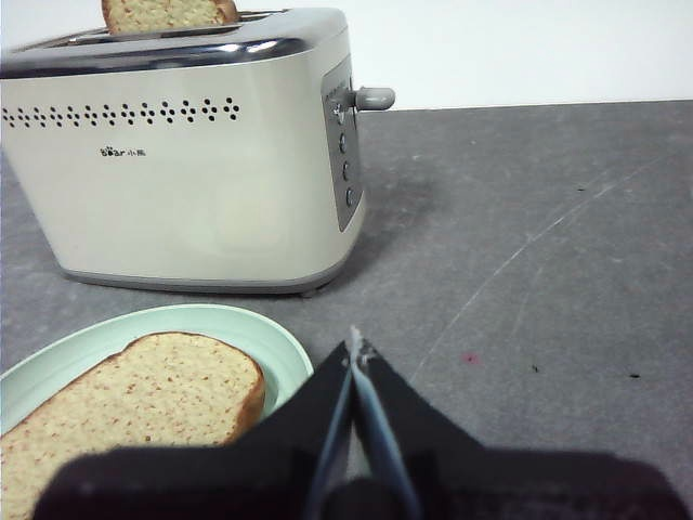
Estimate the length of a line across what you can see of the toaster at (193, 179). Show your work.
Real size ≈ 18.7 cm
Edges: (190, 290), (199, 25)
Apparent size = √((199 − 190)² + (290 − 25)²) = 265 px
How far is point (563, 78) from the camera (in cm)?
69.0
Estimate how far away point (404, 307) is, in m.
0.348
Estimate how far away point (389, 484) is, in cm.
8.6
